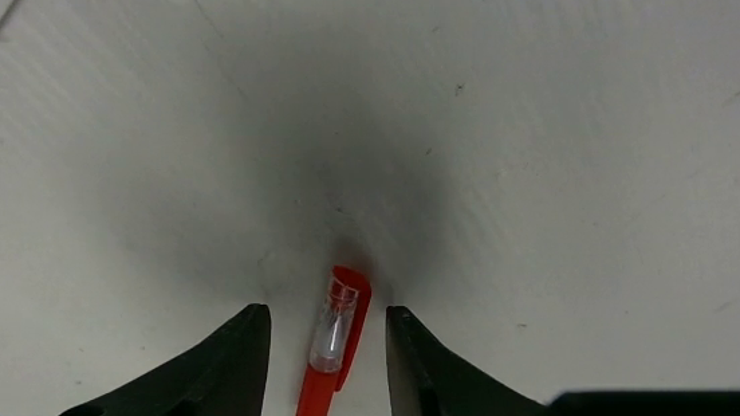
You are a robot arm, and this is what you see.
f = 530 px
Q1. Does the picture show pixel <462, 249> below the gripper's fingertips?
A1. No.

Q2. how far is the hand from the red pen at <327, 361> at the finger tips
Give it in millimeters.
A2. 18 mm.

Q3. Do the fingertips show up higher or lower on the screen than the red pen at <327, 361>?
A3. Higher.

